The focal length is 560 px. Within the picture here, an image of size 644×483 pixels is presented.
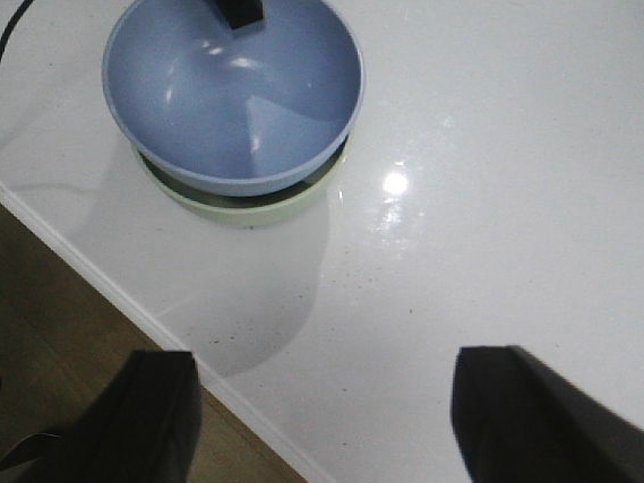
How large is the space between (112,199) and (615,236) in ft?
1.097

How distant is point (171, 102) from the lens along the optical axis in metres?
0.353

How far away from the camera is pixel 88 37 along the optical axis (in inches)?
17.06

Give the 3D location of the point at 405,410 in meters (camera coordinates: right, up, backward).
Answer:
(0.048, -0.096, -0.319)

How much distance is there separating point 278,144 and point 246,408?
170mm

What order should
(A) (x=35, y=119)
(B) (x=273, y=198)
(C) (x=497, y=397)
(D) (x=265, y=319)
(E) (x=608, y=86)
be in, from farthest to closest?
(E) (x=608, y=86) → (A) (x=35, y=119) → (D) (x=265, y=319) → (B) (x=273, y=198) → (C) (x=497, y=397)

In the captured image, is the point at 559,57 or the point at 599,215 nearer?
the point at 599,215

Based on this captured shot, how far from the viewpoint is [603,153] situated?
1.326 ft

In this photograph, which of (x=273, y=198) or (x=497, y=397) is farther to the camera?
(x=273, y=198)

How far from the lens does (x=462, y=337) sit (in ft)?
1.113

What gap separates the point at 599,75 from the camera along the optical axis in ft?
1.435

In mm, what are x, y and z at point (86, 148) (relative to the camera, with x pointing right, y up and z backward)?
(-164, 65, -388)

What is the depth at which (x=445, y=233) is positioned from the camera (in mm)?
370

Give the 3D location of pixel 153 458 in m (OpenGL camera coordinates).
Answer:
(-0.024, -0.031, -0.079)

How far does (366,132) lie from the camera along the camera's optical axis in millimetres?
405

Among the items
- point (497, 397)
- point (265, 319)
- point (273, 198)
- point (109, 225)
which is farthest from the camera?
point (109, 225)

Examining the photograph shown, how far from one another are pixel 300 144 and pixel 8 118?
213 mm

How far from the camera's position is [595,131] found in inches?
16.25

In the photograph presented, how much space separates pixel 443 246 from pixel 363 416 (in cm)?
12.2

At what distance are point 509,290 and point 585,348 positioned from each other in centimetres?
5.4

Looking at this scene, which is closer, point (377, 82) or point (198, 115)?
point (198, 115)

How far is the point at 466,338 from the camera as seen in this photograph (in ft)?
1.113

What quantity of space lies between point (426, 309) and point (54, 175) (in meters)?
0.262
